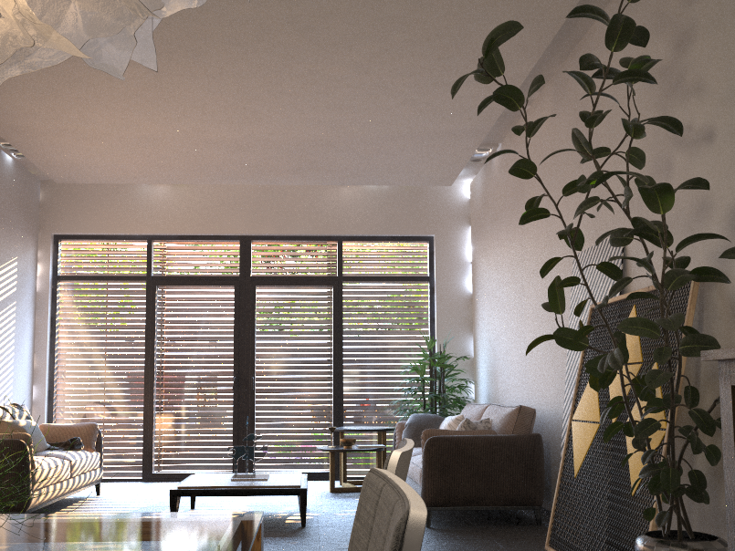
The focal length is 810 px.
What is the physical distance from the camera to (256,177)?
9.06 meters

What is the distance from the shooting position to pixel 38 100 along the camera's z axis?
6.64 meters

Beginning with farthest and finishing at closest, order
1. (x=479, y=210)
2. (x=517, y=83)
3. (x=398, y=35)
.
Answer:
1. (x=479, y=210)
2. (x=517, y=83)
3. (x=398, y=35)

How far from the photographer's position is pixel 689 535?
3.55 m

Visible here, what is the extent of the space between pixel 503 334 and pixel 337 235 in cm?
262

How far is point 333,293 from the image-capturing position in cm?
970

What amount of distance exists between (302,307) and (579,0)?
5.49 metres

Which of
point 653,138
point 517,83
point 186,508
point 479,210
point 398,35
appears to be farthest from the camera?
point 479,210

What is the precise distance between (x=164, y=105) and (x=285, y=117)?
103cm

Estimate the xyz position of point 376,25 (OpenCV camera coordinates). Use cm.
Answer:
(6, -164, 540)

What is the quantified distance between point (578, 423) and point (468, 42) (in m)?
2.68

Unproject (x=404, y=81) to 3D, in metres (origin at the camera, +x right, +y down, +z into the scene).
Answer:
(0.29, -1.50, 6.35)

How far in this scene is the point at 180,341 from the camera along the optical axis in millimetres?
9563

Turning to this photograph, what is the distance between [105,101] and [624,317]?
4.46 m

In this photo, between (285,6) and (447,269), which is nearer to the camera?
(285,6)

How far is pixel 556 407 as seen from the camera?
21.0ft

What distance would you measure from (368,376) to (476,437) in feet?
11.8

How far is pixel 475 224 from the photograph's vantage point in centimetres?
959

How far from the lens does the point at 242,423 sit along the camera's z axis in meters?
9.40

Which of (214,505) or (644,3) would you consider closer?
(644,3)

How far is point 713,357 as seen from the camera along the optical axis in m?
3.02

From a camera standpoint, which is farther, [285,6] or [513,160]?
[513,160]

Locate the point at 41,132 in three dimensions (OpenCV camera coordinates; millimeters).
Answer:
(-3009, -1318, 7440)
